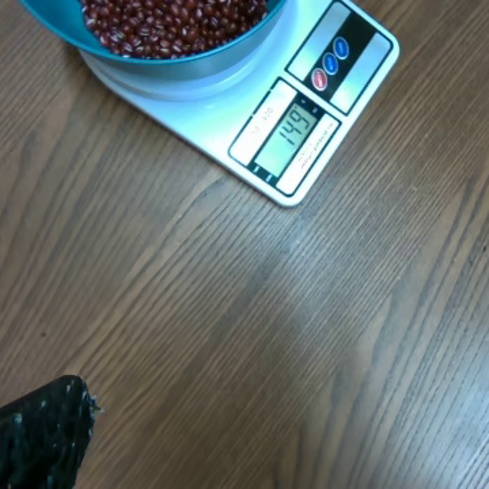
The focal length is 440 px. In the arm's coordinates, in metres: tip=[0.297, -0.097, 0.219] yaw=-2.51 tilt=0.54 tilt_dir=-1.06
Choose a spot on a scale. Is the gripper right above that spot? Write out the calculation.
Scale: pixel (299, 122)
Going straight down, the gripper lands at: (284, 316)
Gap right in the image ≈ 0.008 m
Gap up in the image ≈ 0.138 m
Image right, in the arm's axes = (cos(yaw), sin(yaw)) = (cos(-2.51), sin(-2.51)) = (-0.807, -0.590)
Image up, in the arm's axes = (-sin(yaw), cos(yaw)) = (0.590, -0.807)
Move = gap right × image right + gap up × image up = 0.008 × (-0.807, -0.590) + 0.138 × (0.590, -0.807) = (0.075, -0.116) m
New position = tip + move = (0.297, -0.097) + (0.075, -0.116) = (0.372, -0.213) m
Length of the move = √(0.075² + (-0.116)²) = 0.138 m
Lined up (within 0.02 m)? 0.138 ≥ 0.02, so no
